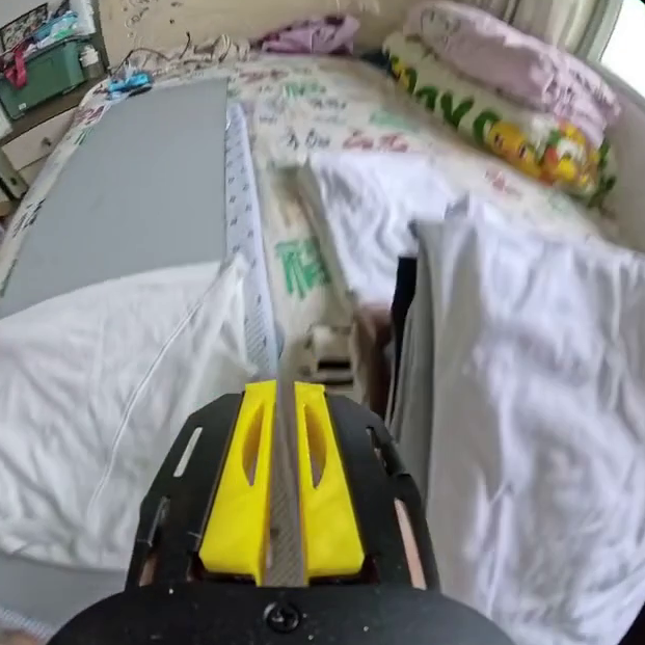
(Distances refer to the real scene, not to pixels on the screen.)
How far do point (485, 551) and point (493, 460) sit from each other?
0.050 meters

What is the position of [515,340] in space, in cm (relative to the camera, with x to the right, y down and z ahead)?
(10.5, 0.4, 14.3)

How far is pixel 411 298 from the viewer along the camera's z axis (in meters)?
0.222

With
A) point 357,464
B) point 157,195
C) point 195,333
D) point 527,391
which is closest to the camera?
point 357,464

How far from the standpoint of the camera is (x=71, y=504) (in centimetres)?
17.6

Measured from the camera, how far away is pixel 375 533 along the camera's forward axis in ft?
0.185

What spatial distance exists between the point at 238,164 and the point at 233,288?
283 mm

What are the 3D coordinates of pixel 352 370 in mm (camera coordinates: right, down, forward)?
(30, 46, 289)

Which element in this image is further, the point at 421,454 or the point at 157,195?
the point at 157,195

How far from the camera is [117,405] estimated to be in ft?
0.768

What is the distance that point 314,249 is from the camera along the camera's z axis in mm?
391

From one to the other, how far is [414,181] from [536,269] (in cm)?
37.3

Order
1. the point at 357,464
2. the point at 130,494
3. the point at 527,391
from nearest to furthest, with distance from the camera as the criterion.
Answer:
the point at 357,464, the point at 527,391, the point at 130,494

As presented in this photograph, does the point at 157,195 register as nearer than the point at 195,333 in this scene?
No

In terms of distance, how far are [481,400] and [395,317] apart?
102 millimetres

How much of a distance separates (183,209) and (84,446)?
35.2 centimetres

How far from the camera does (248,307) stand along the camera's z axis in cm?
32.8

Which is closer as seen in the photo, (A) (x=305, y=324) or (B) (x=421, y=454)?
(B) (x=421, y=454)

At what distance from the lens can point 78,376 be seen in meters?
0.238

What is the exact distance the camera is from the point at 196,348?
0.944 ft

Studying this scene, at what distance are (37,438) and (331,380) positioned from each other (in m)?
0.320

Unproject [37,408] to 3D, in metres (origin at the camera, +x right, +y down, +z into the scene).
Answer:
(-0.303, 0.072, 0.210)

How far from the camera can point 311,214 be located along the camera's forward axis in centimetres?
41.9
